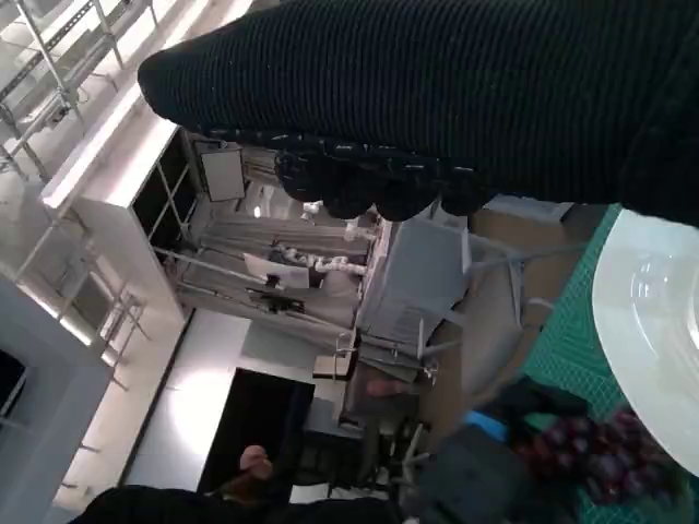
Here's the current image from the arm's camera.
Depth-wise, which is further back, the grapes or the surface at x=261, y=63?
grapes
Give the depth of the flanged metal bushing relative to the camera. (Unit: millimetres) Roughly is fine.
no flanged metal bushing visible
